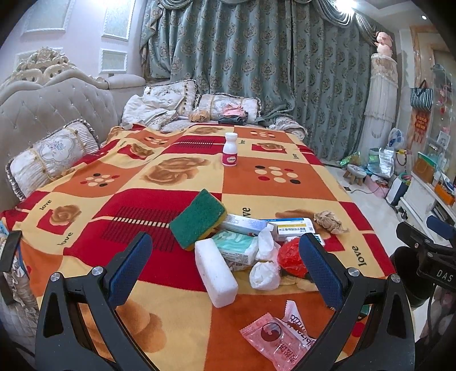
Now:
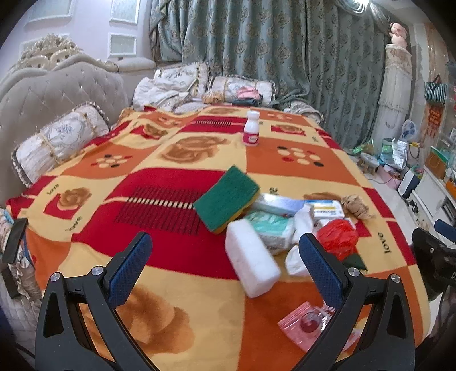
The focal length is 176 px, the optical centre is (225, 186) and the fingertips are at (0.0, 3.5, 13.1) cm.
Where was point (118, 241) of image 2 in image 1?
[104, 255]
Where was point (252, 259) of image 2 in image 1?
[212, 274]
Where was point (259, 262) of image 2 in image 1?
[218, 276]
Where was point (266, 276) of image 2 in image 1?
[225, 289]
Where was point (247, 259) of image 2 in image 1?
[208, 273]
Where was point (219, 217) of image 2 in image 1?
[190, 236]
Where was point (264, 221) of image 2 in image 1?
[231, 239]
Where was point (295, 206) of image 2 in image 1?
[259, 226]
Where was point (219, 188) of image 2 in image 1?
[190, 210]
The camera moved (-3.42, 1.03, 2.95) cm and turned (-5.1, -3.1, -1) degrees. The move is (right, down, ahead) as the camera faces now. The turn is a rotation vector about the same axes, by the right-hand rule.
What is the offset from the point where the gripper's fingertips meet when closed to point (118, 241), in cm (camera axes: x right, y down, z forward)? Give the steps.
In image 1: (104, 255)
Lens distortion: too large to triangulate
Estimated depth ≈ 23.3 cm
Right of the camera ≈ -17.2 cm
Down from the camera ≈ 8.7 cm
Offset = (right, down, depth) − fingertips = (-17.2, 8.7, 23.3) − (0.0, 3.5, 13.1) = (-17.2, 5.2, 10.2) cm
Between the fingers? no
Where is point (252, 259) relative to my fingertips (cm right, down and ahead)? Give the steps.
In image 1: (212, 274)
Lens distortion: too large to triangulate
Estimated depth ≈ 16.9 cm
Right of the camera ≈ 2.8 cm
Down from the camera ≈ 7.5 cm
Offset = (right, down, depth) − fingertips = (2.8, 7.5, 16.9) − (0.0, 3.5, 13.1) = (2.8, 4.0, 3.8) cm
Between the fingers? no
